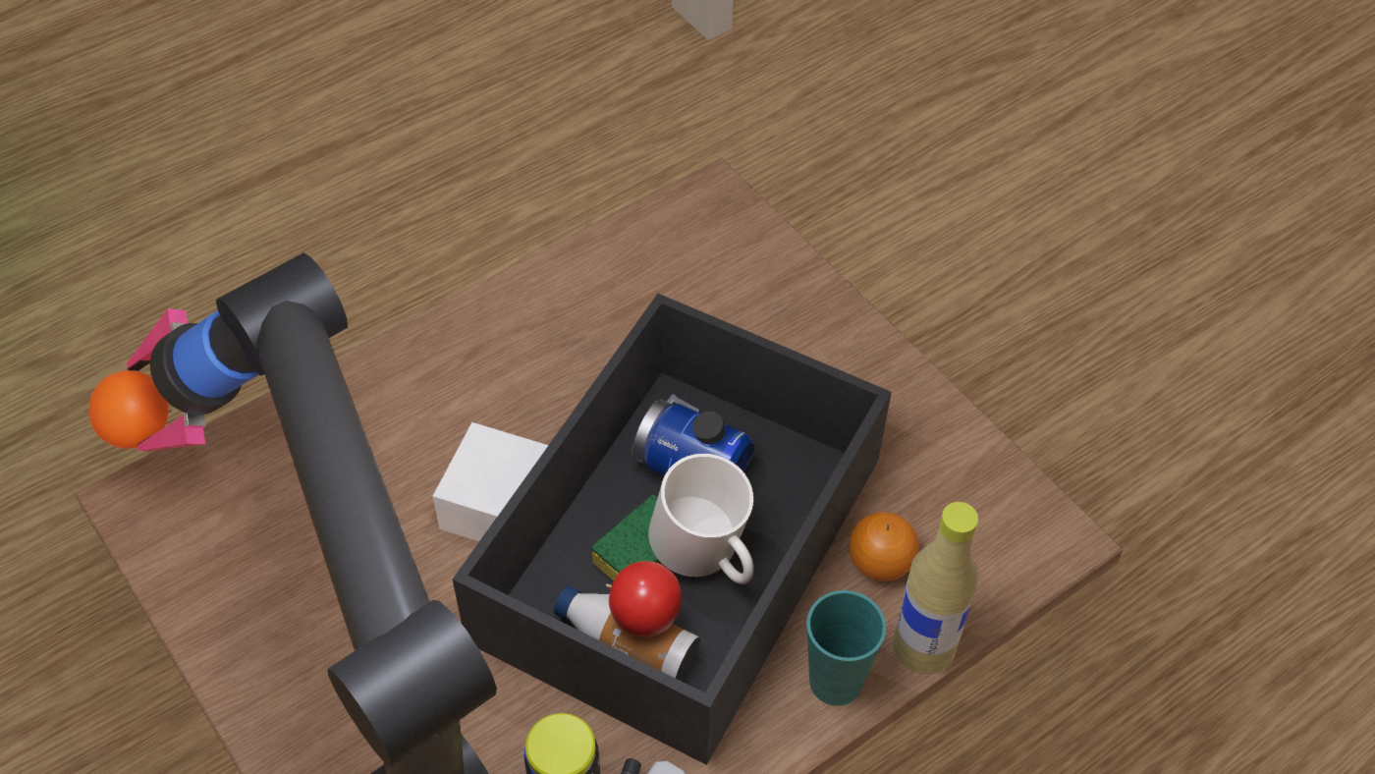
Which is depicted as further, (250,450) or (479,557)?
(250,450)

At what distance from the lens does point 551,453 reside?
151.7 centimetres

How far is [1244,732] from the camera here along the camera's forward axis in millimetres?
2378

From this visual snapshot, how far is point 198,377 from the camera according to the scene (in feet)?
4.673

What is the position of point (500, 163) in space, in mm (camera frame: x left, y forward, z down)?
(356, 3056, -425)

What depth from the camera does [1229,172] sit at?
306.7 cm

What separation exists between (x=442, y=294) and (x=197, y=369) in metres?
1.451

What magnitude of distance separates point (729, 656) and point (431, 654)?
1.353ft

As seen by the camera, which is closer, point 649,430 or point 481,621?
point 481,621

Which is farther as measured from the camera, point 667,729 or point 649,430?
point 649,430

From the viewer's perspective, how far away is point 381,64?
10.552ft

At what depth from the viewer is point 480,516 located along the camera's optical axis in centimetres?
155.4

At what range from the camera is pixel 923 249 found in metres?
2.939

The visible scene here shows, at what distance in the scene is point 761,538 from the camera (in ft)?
5.250

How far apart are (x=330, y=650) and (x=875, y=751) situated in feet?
3.509

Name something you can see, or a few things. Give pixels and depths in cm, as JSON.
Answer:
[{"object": "cap", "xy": [708, 427], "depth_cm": 157.1}, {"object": "bottle", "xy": [938, 594], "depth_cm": 140.3}]

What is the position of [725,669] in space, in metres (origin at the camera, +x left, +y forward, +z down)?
(-0.033, 1.385, 0.243)

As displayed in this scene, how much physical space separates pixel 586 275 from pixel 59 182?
64.12 inches
